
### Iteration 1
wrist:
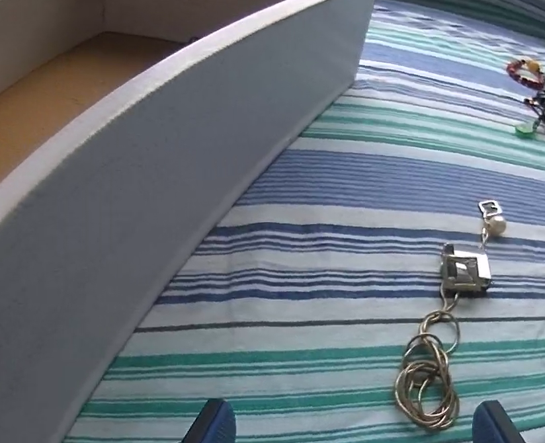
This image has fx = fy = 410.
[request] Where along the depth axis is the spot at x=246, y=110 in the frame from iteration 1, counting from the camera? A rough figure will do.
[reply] The camera is 20 cm from the spot at x=246, y=110 in the frame from iteration 1.

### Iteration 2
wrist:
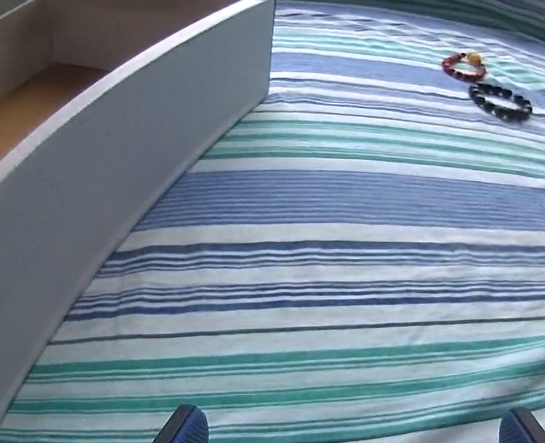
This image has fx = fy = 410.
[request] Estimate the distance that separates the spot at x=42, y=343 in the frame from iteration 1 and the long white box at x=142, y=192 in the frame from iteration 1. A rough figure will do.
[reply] approx 7 cm
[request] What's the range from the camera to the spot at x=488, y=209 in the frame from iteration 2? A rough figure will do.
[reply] 28 cm from the camera.

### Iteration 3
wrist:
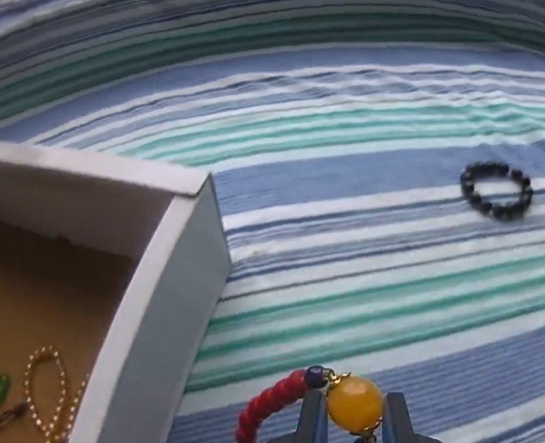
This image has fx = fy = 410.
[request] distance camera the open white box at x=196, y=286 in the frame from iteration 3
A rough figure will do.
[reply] Depth: 25 cm.
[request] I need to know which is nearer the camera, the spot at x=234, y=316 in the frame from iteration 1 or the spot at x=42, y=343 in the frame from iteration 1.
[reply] The spot at x=42, y=343 in the frame from iteration 1.
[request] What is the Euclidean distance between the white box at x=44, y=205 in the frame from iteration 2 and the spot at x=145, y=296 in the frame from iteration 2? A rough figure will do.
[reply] 8 cm or so.
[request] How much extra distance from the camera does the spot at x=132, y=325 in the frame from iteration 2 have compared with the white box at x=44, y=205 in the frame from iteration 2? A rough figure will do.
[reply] It's 3 cm deeper.
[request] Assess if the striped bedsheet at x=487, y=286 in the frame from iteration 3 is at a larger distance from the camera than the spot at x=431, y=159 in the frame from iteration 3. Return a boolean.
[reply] false
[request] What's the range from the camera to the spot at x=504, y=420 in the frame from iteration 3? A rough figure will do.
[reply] The spot at x=504, y=420 in the frame from iteration 3 sits about 22 cm away.
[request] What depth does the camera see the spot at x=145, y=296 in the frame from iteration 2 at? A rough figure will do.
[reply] The depth is 22 cm.
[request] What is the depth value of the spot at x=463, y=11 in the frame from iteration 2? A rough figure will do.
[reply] That's 58 cm.
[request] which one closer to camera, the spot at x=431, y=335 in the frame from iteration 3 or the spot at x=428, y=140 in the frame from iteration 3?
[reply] It's the spot at x=431, y=335 in the frame from iteration 3.
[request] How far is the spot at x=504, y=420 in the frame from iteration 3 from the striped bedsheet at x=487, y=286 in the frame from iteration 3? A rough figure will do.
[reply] I get 11 cm.
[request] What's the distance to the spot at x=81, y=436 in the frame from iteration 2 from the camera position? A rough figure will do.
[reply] 17 cm or so.
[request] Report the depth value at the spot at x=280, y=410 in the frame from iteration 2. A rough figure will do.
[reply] Close to 18 cm.
